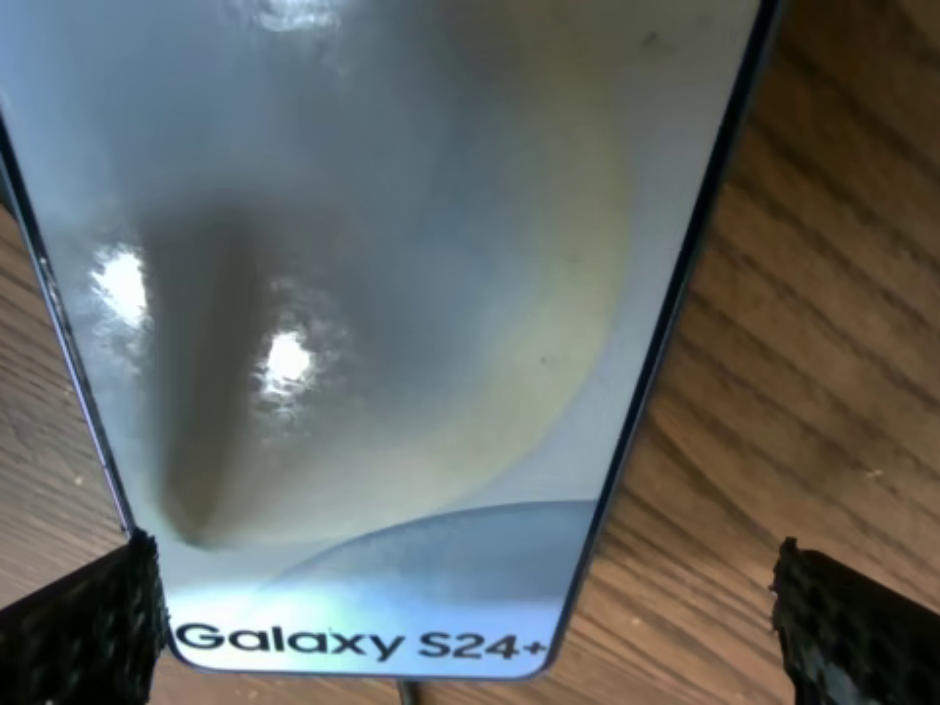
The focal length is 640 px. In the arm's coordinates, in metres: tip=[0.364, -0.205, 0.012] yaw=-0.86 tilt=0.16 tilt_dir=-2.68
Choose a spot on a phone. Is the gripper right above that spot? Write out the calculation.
Phone: pixel (361, 196)
Where the gripper would land: (465, 542)
Gap right in the image ≈ -0.011 m
Gap up in the image ≈ 0.057 m
Image right, in the arm's axes = (cos(yaw), sin(yaw)) = (cos(-0.86), sin(-0.86)) = (0.652, -0.758)
Image up, in the arm's axes = (-sin(yaw), cos(yaw)) = (0.758, 0.652)
Move = gap right * image right + gap up * image up = -0.011 * (0.652, -0.758) + 0.057 * (0.758, 0.652) = (0.036, 0.046) m
Goal = tip + move = (0.364, -0.205) + (0.036, 0.046) = (0.400, -0.159) m
Distance to move = sqrt(0.036^2 + 0.046^2) = 0.058 m
Lined up (within 0.02 m)? 0.058 >= 0.02, so no
